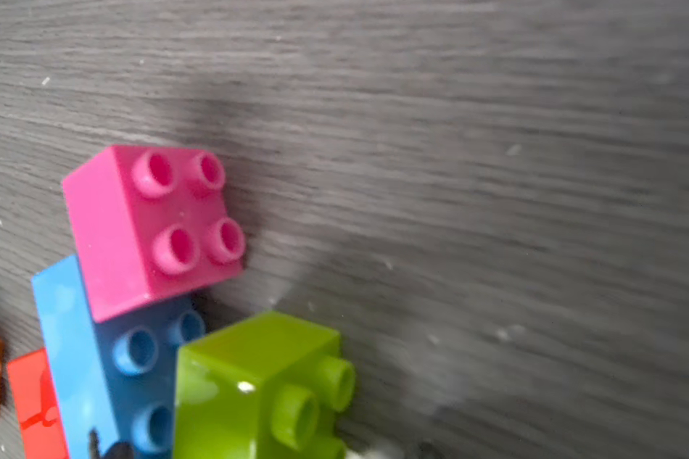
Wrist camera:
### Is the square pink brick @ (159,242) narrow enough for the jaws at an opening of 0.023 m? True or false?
False.

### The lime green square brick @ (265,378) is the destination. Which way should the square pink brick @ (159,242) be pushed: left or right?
Right.

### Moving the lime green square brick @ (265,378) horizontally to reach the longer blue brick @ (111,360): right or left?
Left.

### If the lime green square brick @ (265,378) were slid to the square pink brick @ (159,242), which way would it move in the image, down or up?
Up.

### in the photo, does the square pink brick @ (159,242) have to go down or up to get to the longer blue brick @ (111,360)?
Down.

